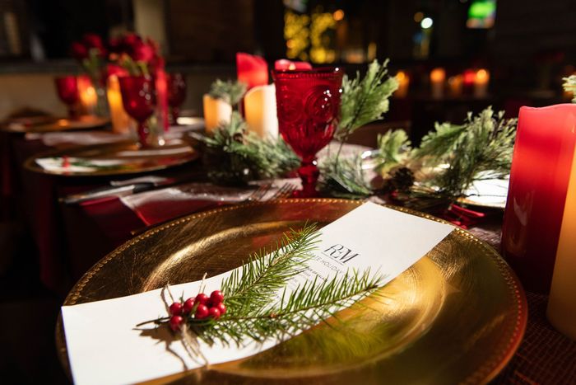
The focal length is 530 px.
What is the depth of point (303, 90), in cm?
59.1
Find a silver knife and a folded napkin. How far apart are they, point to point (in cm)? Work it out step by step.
Silver knife: pixel (118, 191), depth ≈ 64.2 cm
Folded napkin: pixel (197, 198), depth ≈ 64.1 cm
Difference in the image plane ≈ 9.6 cm
Depth difference = 64.2 − 64.1 = 0.1 cm
Total distance = √(difference in the image plane² + depth difference²) = √(9.6² + 0.1²) = 9.6 cm
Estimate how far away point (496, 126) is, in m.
0.571
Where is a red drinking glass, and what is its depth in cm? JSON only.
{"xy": [308, 115], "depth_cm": 60.2}
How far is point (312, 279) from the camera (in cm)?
42.3
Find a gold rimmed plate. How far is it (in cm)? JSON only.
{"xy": [111, 159], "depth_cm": 82.6}
